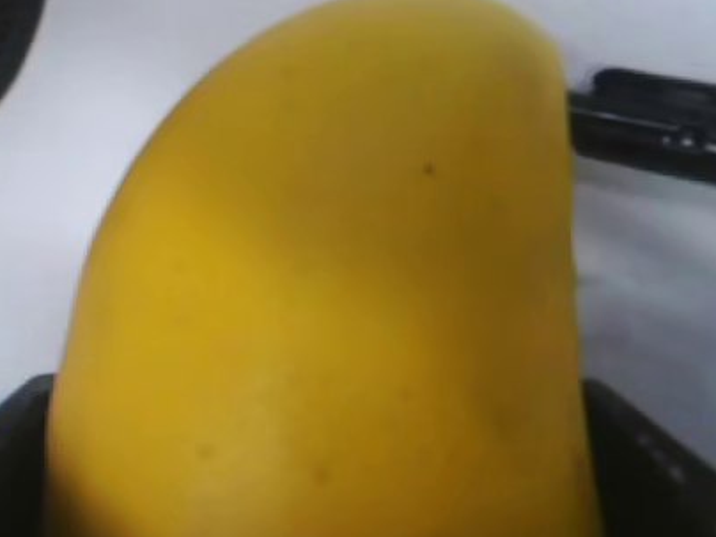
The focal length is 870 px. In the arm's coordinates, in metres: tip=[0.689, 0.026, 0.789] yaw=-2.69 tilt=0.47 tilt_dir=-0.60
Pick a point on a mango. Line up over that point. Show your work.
Mango: pixel (330, 330)
Going straight down, the gripper lands at: (313, 467)
Offset right in the picture ~ 0.011 m
Offset up in the picture ~ 0.023 m
Picture right, in the arm's axes = (cos(yaw), sin(yaw)) = (cos(-2.69), sin(-2.69)) = (-0.900, -0.436)
Picture up, in the arm's axes = (-sin(yaw), cos(yaw)) = (0.436, -0.900)
Move = offset right * picture right + offset up * picture up = 0.011 * (-0.900, -0.436) + 0.023 * (0.436, -0.900) = (0.000, -0.025) m
Goal = tip + move = (0.689, 0.026) + (0.000, -0.025) = (0.689, 0.001) m
Distance to move = sqrt(0.000**2 + (-0.025)**2) = 0.025 m
Lined up to begin with (within 0.02 m)? 0.025 >= 0.02, so no
